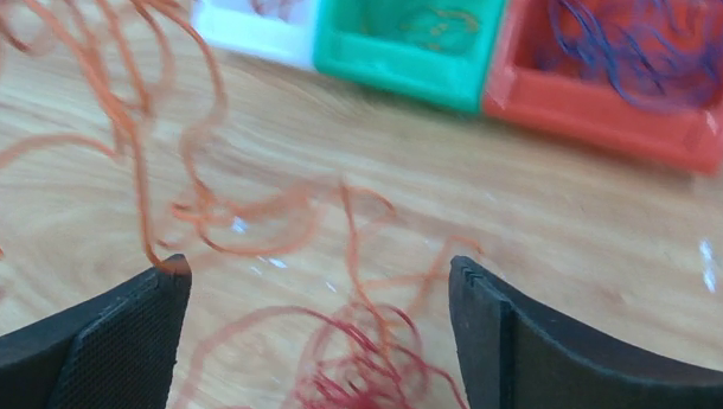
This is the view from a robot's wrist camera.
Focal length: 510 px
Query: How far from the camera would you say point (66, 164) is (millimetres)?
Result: Its depth is about 390mm.
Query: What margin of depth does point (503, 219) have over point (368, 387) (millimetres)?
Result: I'd say 38mm.
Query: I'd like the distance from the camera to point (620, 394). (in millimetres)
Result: Looks like 62mm.
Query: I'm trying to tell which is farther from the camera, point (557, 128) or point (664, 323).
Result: That's point (557, 128).
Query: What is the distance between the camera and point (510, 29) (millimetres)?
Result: Roughly 276mm.
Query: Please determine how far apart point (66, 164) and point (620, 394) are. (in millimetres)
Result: They're about 424mm apart.
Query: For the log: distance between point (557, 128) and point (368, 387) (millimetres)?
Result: 168mm
